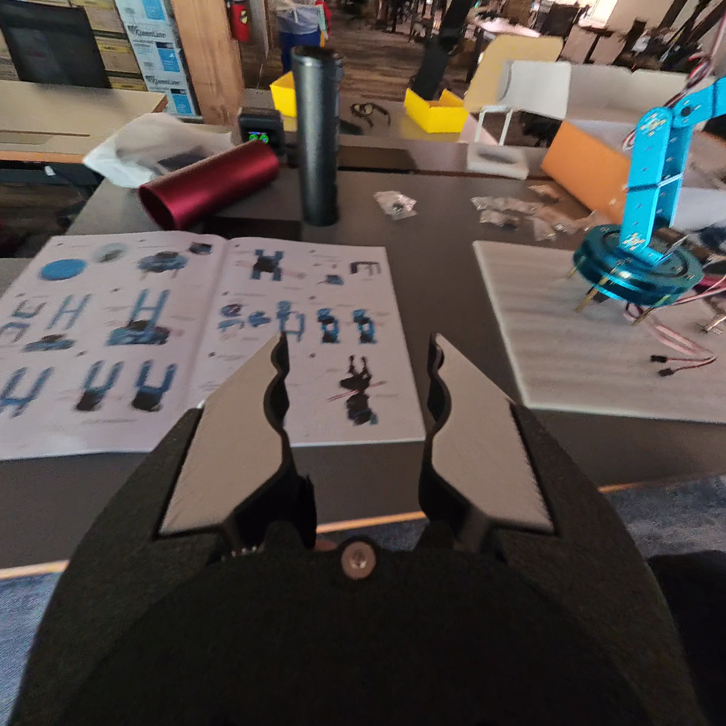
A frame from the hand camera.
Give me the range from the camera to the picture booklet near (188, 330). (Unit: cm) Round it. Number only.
31
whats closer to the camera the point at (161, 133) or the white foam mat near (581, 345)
white foam mat near (581, 345)
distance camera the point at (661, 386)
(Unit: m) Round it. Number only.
0.33
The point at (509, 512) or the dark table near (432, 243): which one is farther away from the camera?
dark table near (432, 243)
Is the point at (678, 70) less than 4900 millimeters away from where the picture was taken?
Yes.
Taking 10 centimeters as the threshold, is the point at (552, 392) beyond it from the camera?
Yes.
